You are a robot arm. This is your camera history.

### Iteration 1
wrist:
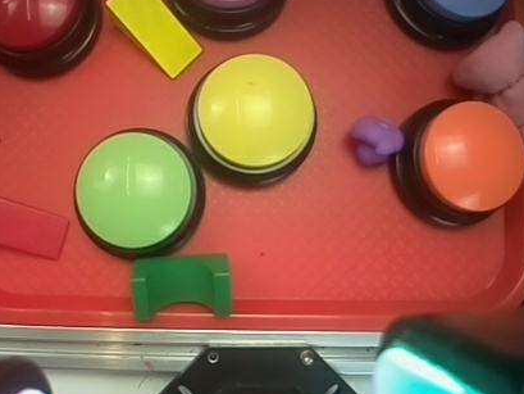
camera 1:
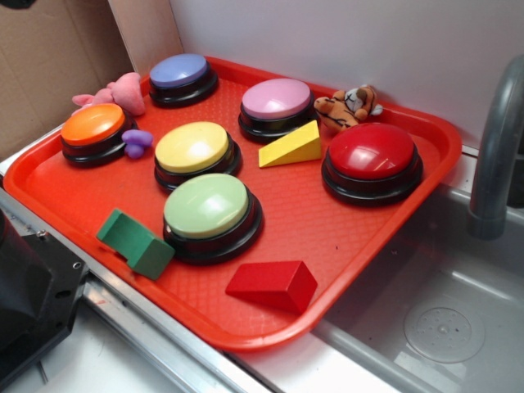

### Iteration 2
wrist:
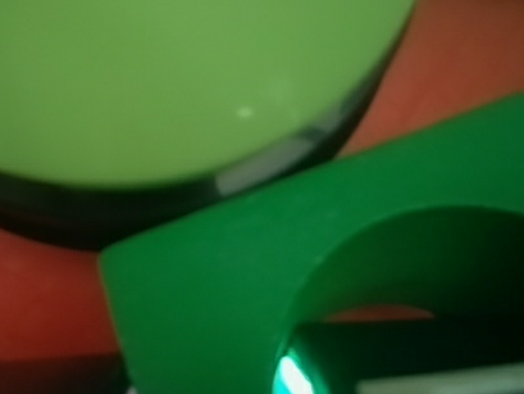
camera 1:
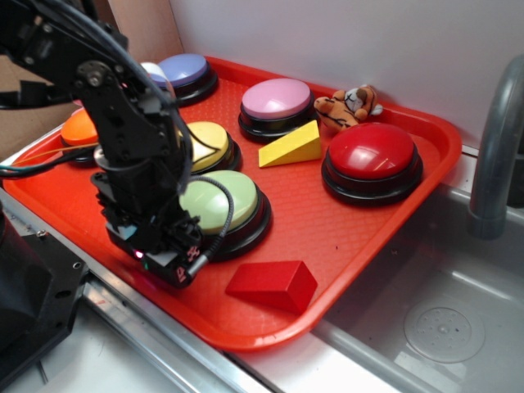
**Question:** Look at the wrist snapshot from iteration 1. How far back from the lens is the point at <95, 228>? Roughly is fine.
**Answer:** 250mm, roughly.

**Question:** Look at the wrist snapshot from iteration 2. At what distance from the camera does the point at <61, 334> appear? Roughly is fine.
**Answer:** The camera is 67mm from the point at <61, 334>.

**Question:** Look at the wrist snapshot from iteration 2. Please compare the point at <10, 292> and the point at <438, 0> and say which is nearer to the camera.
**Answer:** The point at <10, 292> is in front.

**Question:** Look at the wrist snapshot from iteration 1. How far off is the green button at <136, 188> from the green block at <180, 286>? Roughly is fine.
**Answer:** 69mm or so.

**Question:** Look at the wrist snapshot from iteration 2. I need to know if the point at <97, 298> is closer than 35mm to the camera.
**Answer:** No

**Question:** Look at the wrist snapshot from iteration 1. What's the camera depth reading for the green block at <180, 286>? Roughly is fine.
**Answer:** The depth is 266mm.

